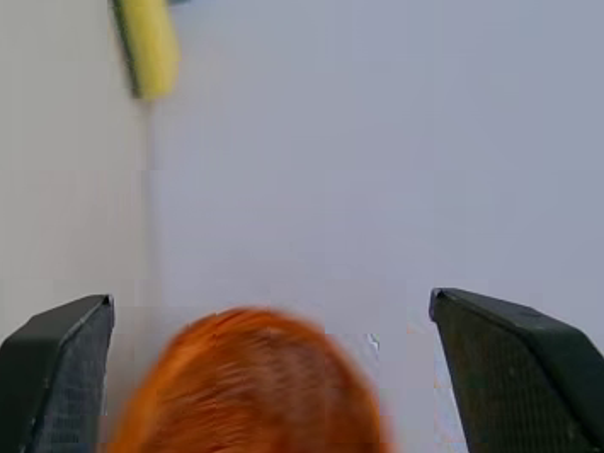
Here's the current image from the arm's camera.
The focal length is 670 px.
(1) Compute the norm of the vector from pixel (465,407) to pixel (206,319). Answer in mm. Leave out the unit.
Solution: 364
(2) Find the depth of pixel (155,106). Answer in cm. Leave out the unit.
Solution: 54
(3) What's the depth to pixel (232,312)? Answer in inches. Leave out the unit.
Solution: 18
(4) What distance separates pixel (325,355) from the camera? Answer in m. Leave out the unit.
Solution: 0.46
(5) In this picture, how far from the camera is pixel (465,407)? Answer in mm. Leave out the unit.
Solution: 101
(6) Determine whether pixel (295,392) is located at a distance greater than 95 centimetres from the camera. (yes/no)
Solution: No
